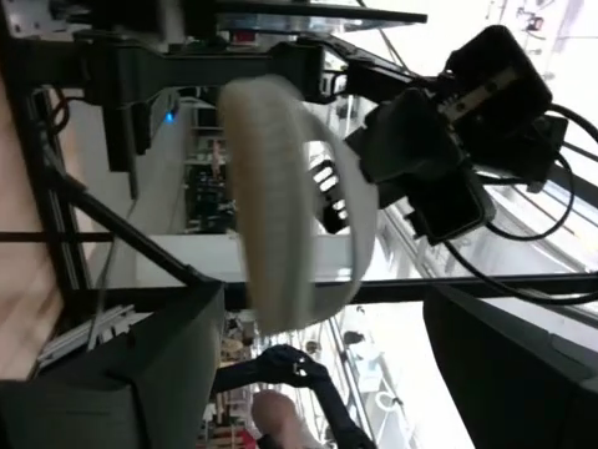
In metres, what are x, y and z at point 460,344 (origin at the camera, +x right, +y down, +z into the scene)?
(0.035, 0.026, 0.088)

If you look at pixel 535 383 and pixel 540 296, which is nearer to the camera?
pixel 535 383

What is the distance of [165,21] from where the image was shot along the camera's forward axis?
76.6 centimetres

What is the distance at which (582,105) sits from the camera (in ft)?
7.639

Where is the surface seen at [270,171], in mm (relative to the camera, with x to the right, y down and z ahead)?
(-10, -19, 144)

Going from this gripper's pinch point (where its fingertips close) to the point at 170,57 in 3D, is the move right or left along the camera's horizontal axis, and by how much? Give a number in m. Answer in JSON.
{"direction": "left", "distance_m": 0.169}

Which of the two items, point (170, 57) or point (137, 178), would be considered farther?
point (137, 178)

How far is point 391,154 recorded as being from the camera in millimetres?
256

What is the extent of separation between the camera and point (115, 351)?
6.6 centimetres

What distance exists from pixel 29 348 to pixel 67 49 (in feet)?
1.268

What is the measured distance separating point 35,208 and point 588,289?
96.4 centimetres

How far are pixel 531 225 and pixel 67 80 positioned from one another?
9.101 ft

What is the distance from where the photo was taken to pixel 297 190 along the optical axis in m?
0.145

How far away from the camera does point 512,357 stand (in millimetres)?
71

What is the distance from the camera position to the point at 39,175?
52.9 cm

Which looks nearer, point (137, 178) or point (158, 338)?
point (158, 338)

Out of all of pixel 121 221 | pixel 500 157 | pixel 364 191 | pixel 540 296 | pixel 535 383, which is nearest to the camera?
pixel 535 383

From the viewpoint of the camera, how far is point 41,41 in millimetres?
462

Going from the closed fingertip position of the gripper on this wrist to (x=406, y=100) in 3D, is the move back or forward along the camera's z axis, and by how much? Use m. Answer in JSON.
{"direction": "forward", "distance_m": 0.159}

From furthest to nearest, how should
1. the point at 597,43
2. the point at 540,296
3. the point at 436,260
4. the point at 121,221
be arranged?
the point at 436,260
the point at 597,43
the point at 540,296
the point at 121,221

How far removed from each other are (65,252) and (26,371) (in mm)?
172

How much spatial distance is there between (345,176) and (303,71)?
0.406 metres

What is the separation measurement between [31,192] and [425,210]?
0.512m

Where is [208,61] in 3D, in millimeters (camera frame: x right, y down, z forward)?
(-118, -213, 526)

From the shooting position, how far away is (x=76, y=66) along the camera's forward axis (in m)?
0.477

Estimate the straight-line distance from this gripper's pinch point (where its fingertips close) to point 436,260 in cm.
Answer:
350.5

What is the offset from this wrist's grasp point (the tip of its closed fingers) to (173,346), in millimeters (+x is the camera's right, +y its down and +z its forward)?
(-30, 1, -39)
